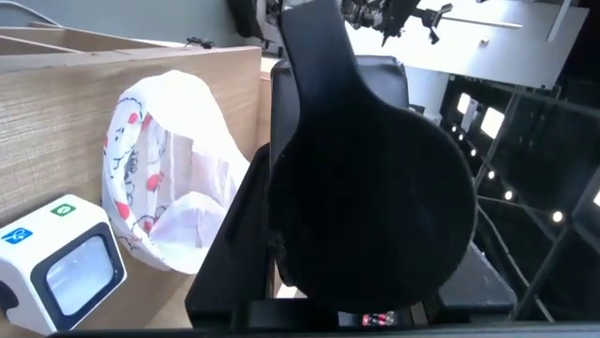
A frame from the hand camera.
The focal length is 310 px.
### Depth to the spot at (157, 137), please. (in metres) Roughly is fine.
0.42 metres

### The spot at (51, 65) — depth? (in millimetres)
266 millimetres

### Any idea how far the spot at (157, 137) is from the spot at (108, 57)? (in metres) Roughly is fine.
0.12 metres

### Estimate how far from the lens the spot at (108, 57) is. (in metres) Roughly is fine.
0.33 metres

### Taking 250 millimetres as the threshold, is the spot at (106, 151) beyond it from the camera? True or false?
true

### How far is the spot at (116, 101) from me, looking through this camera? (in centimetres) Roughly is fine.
34 centimetres

